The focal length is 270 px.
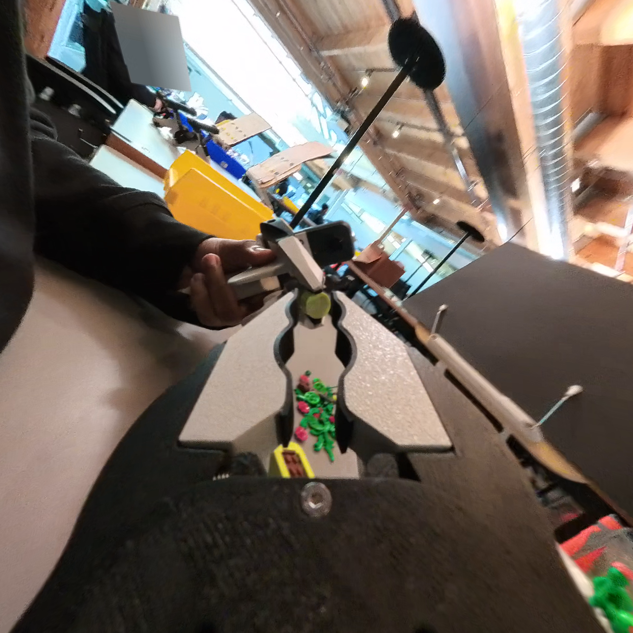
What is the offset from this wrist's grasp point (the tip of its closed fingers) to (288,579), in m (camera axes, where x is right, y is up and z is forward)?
(-0.004, -0.055, -0.112)

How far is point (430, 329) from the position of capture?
1.715ft

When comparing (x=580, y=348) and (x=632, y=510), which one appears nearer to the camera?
(x=632, y=510)

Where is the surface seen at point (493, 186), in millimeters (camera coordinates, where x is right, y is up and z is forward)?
(2144, 1577, 3219)

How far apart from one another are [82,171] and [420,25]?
1.830 metres

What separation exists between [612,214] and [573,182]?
0.656m

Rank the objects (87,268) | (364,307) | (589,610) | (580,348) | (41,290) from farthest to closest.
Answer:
(364,307)
(580,348)
(87,268)
(41,290)
(589,610)

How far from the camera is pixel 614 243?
4.142 meters

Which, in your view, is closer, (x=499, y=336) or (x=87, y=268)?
(x=87, y=268)

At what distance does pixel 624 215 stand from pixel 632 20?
2453 millimetres

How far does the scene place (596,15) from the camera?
6.178 feet

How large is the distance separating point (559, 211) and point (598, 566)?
11.330ft

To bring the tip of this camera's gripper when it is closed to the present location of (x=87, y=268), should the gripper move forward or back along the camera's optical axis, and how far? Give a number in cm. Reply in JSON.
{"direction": "forward", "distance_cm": 9.9}

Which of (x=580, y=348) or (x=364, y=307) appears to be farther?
(x=364, y=307)

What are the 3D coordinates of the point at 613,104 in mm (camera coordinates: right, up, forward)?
(2865, 2046, 2566)

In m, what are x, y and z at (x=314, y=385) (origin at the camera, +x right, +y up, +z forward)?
(-0.002, -0.091, 0.350)

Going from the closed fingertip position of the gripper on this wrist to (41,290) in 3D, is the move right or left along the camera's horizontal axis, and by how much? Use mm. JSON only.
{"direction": "left", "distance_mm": 214}

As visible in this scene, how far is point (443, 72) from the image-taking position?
1.459 m

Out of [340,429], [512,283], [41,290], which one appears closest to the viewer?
[340,429]

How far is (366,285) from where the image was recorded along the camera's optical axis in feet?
8.495

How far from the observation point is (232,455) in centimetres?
6.3

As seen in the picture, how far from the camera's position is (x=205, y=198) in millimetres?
488

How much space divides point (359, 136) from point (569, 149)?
2.273 metres

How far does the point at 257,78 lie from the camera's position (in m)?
4.992

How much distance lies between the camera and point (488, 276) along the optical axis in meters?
0.554

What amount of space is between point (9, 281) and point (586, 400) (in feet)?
1.928

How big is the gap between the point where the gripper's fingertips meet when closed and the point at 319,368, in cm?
27.6
